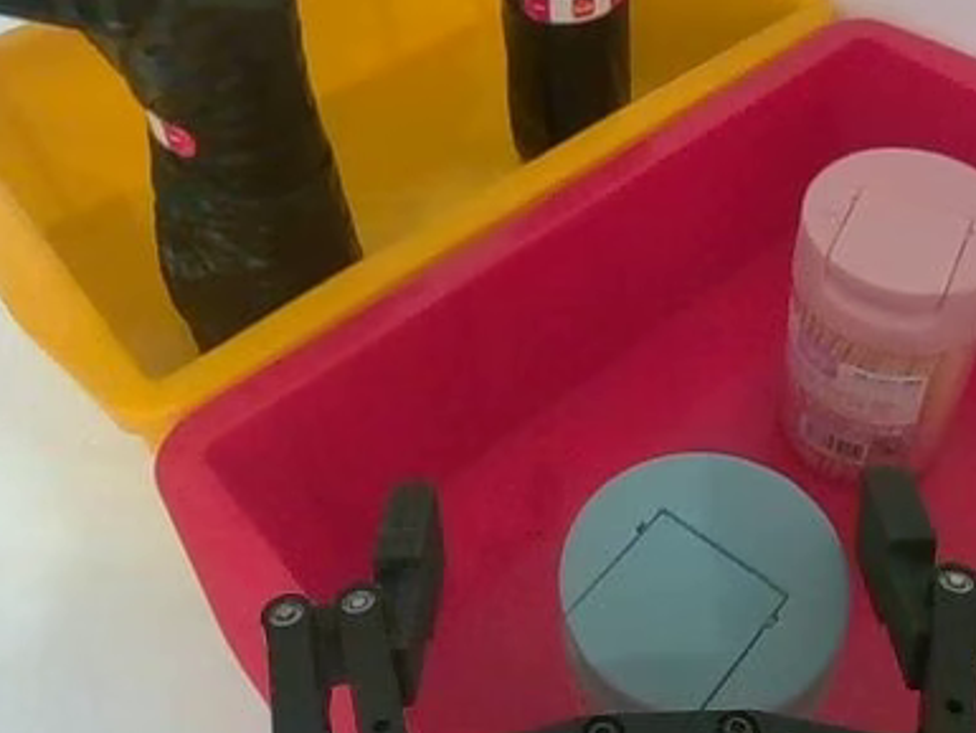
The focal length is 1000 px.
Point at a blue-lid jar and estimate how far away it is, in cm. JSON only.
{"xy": [706, 612], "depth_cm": 16.2}
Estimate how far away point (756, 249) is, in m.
0.325
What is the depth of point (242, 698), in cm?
24.1
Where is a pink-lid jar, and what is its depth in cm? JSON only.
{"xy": [891, 313], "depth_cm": 21.6}
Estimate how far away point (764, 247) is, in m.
0.328
